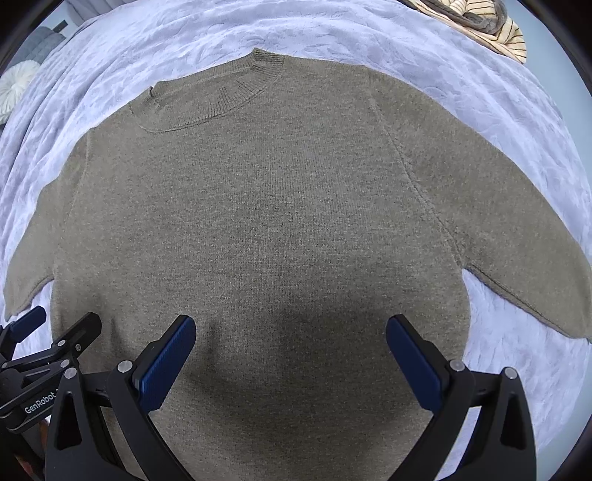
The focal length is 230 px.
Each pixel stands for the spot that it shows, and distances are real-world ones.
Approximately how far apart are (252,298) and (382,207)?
111 millimetres

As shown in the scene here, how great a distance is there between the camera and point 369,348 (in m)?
0.14

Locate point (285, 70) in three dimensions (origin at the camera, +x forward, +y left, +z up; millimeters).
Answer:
(172, 4, 179)

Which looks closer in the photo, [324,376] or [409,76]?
[324,376]

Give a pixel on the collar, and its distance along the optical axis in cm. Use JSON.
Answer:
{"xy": [222, 96], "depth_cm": 17.3}

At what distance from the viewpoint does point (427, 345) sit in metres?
0.08

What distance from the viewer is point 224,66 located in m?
0.18

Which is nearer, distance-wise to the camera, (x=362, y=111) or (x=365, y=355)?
(x=365, y=355)

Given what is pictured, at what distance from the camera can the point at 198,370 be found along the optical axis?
14.0cm

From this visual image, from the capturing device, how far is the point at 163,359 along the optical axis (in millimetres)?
76

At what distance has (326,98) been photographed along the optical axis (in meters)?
0.17

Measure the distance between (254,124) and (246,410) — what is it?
0.738ft

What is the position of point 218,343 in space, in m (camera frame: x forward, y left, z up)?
(0.143, 0.050, -0.064)

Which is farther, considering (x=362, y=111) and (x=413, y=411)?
(x=362, y=111)

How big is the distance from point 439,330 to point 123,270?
0.26 m

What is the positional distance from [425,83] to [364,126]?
11.4 centimetres

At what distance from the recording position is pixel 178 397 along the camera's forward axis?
13.7 centimetres

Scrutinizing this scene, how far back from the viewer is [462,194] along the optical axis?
0.482ft
